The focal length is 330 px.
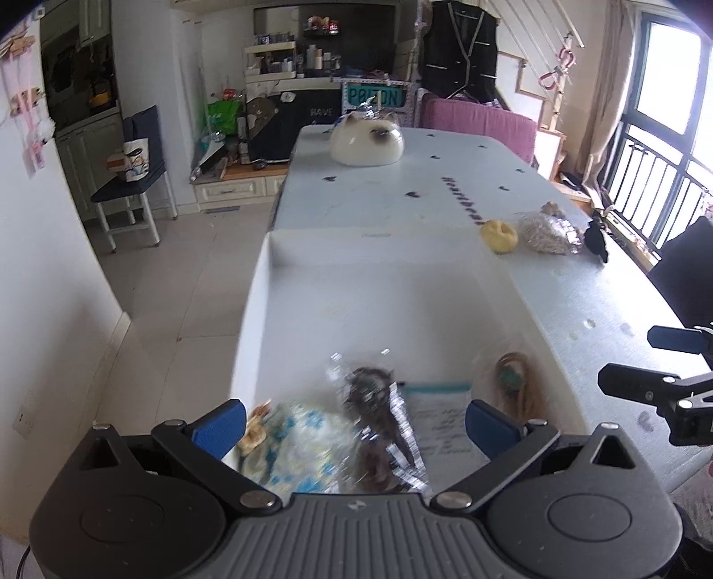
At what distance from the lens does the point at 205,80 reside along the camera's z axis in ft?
5.759

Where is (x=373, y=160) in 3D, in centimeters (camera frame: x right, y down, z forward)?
(4.2, -37.1, 68.3)

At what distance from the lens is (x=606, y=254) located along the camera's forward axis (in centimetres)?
48.2

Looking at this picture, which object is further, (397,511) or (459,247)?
(459,247)

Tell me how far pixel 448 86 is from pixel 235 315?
5.748 feet

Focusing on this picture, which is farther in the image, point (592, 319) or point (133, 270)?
point (133, 270)

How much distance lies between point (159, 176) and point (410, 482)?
2.151 m

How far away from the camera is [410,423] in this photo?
26.3cm

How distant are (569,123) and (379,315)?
10.048 ft

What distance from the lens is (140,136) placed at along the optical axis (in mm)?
1314

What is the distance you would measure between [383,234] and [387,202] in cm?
19.8

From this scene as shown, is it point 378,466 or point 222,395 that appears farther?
point 222,395

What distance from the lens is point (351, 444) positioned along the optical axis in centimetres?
23.1

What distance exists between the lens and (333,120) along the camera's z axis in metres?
1.775

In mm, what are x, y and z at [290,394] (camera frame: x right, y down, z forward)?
(-57, 61, 286)

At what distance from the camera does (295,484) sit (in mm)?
198

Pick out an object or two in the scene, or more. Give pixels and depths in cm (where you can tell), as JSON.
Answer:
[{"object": "blue-and-white soft pack", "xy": [303, 449], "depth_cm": 21.4}, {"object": "dark stool", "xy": [134, 187], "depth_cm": 142.5}, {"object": "white tray", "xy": [263, 285]}, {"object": "clear bag", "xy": [378, 427]}, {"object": "label card", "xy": [441, 418], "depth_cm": 26.2}]

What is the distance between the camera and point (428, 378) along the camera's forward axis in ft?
0.990
